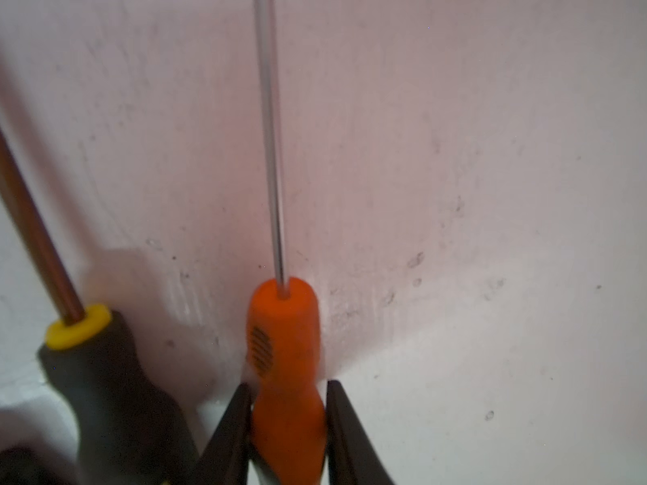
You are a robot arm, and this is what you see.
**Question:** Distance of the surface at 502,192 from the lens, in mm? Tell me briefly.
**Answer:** From the viewpoint of this photo, the surface at 502,192 is 97 millimeters away.

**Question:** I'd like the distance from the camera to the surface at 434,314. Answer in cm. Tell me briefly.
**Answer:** Relative to the camera, the surface at 434,314 sits at a depth of 10.7 centimeters.

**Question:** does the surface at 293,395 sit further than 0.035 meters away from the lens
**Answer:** yes

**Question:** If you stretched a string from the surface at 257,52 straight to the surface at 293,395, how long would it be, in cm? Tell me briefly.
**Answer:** The Euclidean distance from the surface at 257,52 to the surface at 293,395 measures 8.1 centimeters.

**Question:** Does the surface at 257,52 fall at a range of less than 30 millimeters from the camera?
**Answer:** no

